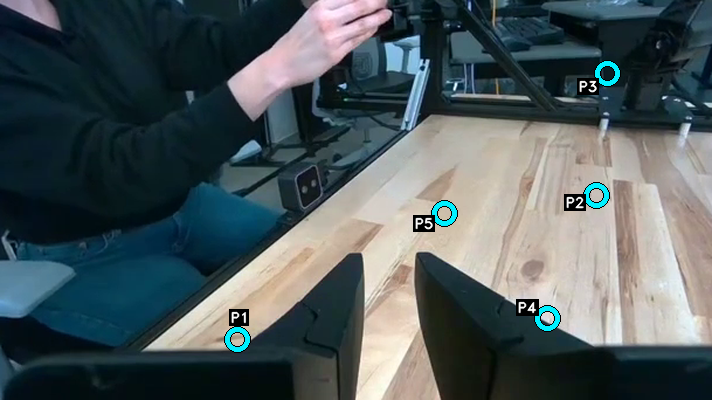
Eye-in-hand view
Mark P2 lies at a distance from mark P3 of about 29.8 in.
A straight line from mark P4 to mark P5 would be 7.0 in long.
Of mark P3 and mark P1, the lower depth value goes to mark P1.
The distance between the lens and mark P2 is 17.9 in.
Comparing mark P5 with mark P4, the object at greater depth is mark P5.
